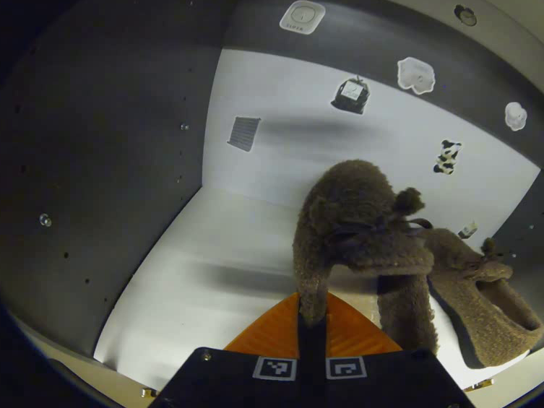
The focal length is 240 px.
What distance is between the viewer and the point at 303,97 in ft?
0.682

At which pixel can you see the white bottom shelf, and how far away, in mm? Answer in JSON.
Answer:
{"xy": [197, 281], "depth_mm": 181}

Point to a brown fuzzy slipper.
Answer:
(356, 223)

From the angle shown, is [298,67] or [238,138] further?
[238,138]

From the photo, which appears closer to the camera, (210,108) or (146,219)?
(146,219)

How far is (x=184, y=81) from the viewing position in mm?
161

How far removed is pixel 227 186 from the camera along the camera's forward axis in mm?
293

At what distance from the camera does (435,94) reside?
6.65 inches

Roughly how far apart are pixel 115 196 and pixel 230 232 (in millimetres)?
130

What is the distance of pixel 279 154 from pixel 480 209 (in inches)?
12.10

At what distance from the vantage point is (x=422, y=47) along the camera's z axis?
0.459 ft

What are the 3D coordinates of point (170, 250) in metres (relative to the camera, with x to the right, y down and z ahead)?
(-0.097, 0.049, 0.199)

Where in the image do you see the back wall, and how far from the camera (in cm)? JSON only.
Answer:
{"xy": [356, 122], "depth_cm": 21.3}

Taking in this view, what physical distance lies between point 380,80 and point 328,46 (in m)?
0.065

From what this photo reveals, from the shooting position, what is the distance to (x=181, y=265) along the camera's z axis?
7.45 inches

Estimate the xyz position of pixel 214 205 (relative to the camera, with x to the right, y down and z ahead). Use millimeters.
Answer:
(-67, 2, 266)

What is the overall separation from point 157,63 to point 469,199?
388 millimetres

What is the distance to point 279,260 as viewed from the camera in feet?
0.712

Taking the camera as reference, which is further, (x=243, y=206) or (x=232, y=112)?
(x=243, y=206)

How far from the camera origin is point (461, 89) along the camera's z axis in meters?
0.154
